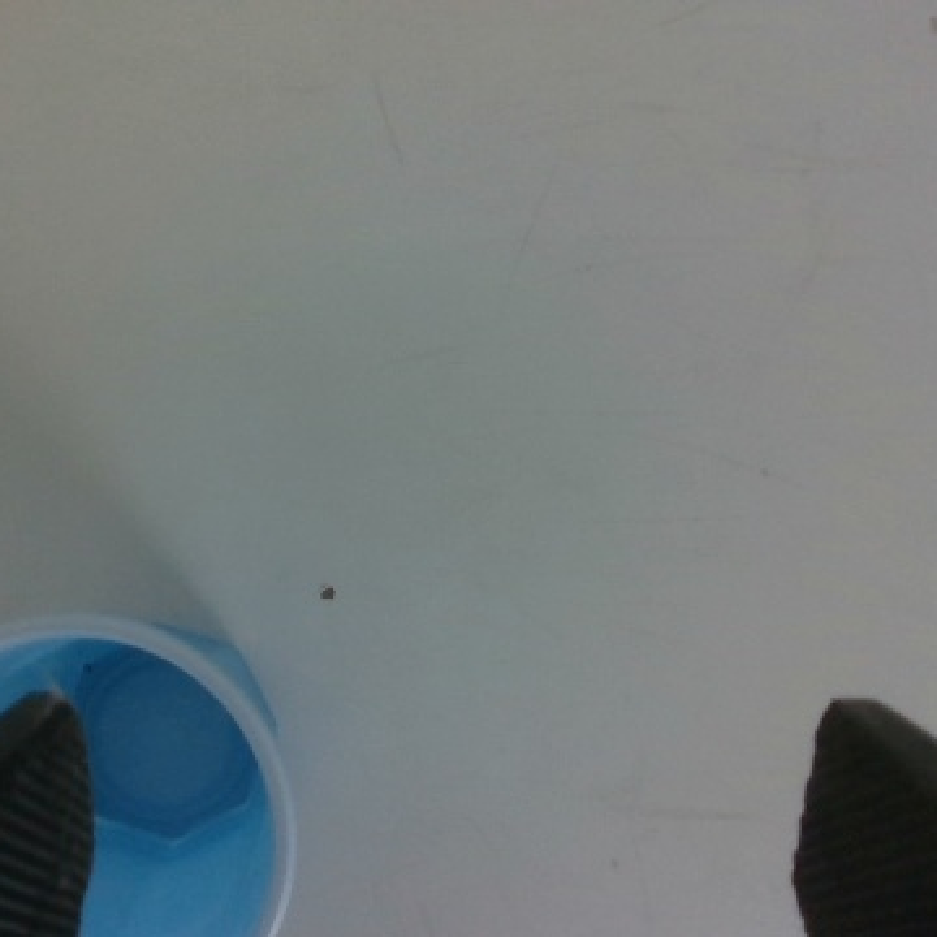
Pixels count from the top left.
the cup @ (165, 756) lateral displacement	2.2 in left.
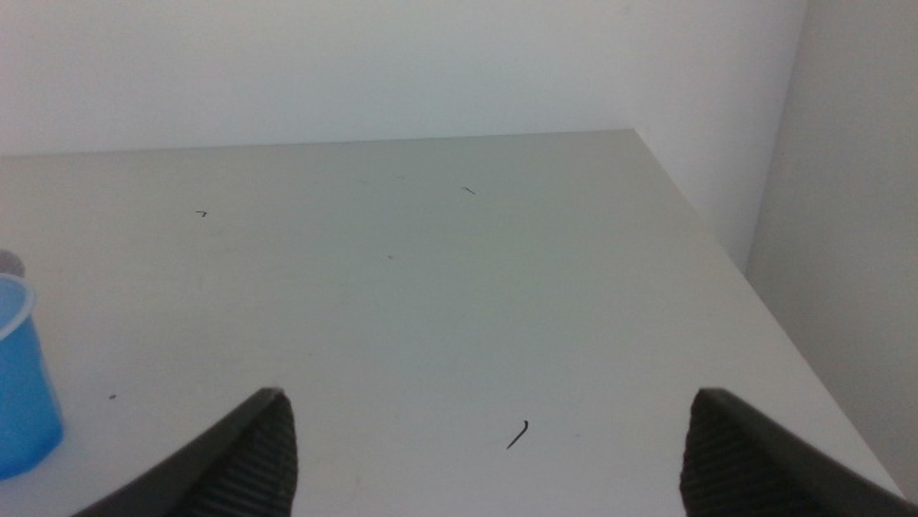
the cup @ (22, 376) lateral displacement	7.9 in left.
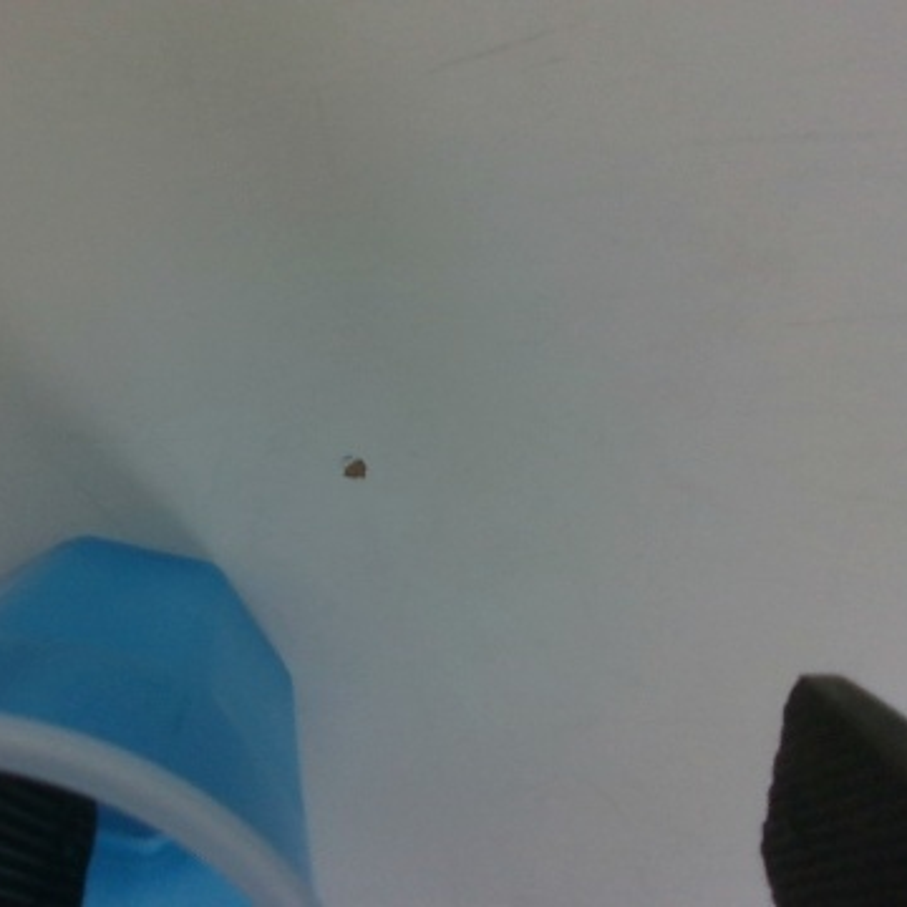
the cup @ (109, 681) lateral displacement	1.6 in left.
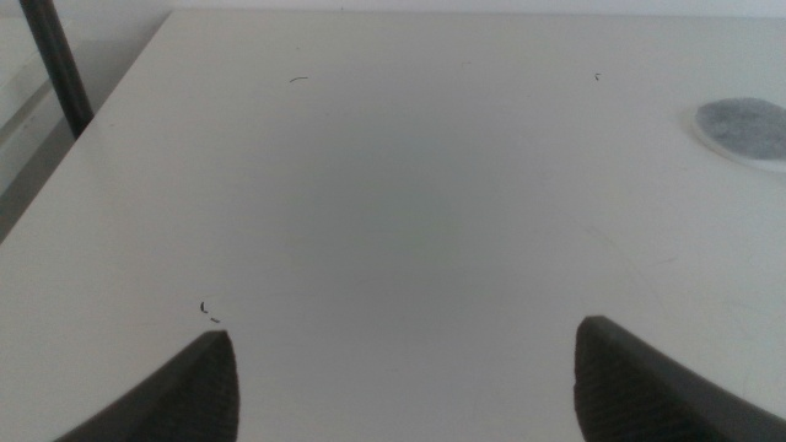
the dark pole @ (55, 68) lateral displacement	9.2 in left.
